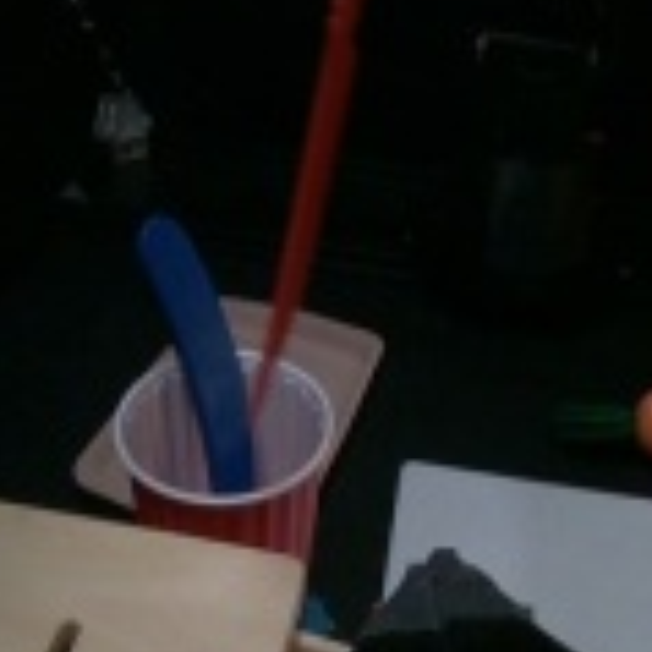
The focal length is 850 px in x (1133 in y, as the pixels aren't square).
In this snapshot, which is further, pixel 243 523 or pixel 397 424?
pixel 397 424

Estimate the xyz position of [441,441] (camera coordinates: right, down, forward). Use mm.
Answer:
(83, 62, 605)

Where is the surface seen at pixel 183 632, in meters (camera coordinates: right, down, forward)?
(-0.051, 0.083, 0.300)

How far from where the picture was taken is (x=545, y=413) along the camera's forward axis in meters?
0.634

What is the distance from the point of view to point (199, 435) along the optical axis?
1.502 feet

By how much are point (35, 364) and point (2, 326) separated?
59 millimetres

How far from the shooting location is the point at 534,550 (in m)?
0.516

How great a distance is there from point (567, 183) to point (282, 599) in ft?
1.684

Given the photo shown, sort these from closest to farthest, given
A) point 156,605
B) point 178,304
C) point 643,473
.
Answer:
point 156,605 < point 178,304 < point 643,473

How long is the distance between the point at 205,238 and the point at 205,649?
565mm

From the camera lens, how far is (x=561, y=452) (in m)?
0.599

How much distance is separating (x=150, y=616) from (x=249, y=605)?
3.6cm

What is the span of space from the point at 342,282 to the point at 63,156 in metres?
0.343

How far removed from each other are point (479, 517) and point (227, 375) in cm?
19.5

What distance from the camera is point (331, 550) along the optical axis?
0.514m

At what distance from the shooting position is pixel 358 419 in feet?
2.036

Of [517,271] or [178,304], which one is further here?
[517,271]

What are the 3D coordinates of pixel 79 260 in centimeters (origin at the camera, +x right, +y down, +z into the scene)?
(-22.2, -4.2, 79.7)

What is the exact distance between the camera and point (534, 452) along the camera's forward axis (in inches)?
23.50

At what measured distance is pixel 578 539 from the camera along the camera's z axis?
52.4 cm

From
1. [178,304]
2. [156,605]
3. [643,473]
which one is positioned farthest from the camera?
[643,473]

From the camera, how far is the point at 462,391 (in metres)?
0.648
